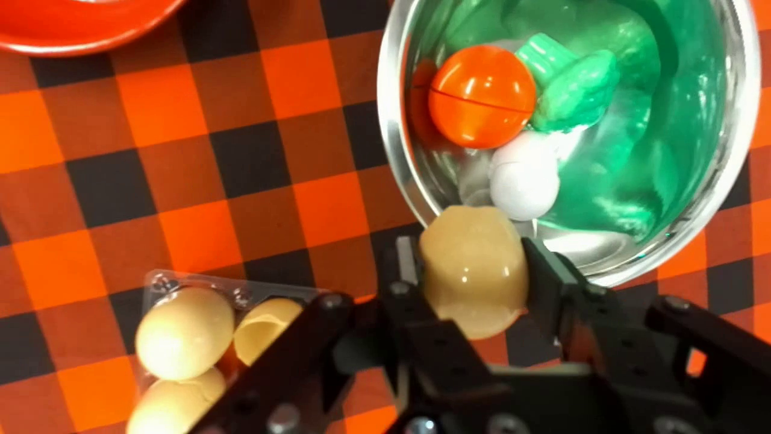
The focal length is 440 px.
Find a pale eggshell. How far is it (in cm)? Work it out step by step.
Location: (266, 321)
Edge pixels: (236, 352), (287, 299)
Size in the image = sqrt((287 - 236)^2 + (352 - 299)^2) = 74 px
Actual size ≈ 3.9 cm
Depth = focal length * actual size / size in the image = 440 * 3.9 / 74 = 23.2 cm
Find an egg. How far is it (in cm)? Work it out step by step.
Location: (185, 326)
Edge pixels: (162, 301), (209, 367)
Size in the image = sqrt((209 - 162)^2 + (367 - 301)^2) = 81 px
Actual size ≈ 4.2 cm
Depth = focal length * actual size / size in the image = 440 * 4.2 / 81 = 22.8 cm
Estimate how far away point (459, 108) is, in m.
0.242
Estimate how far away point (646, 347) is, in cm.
9.6
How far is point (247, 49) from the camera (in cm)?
25.5
